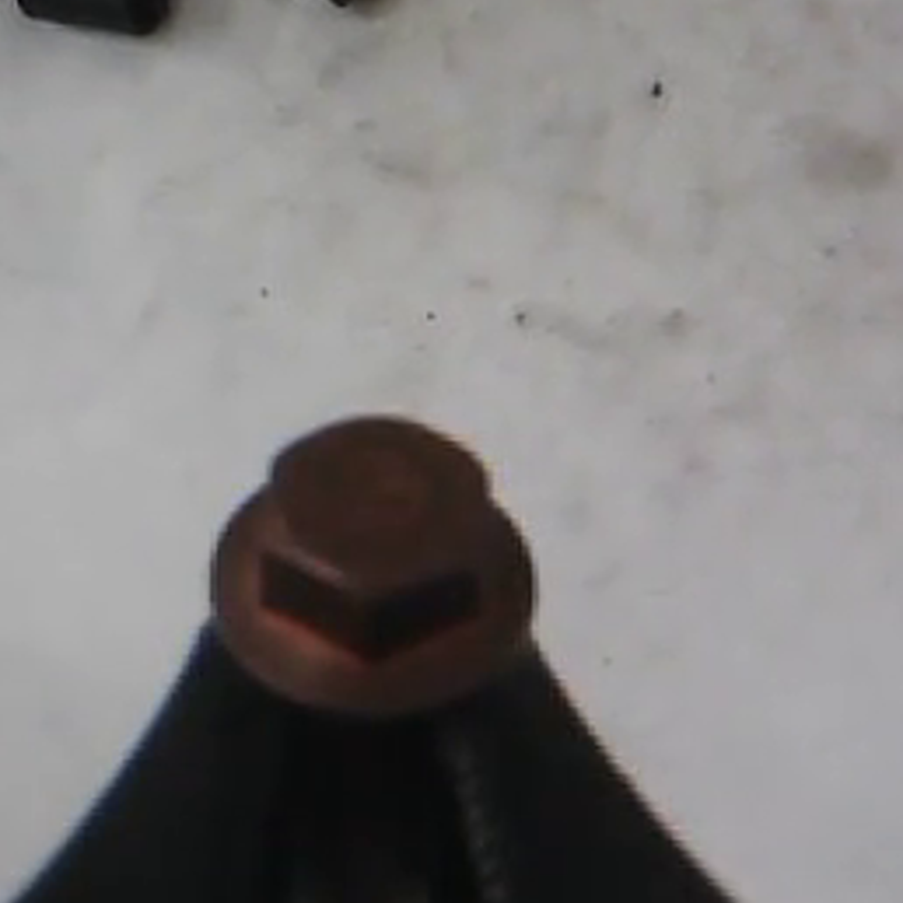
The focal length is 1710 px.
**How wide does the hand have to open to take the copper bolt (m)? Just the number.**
0.019

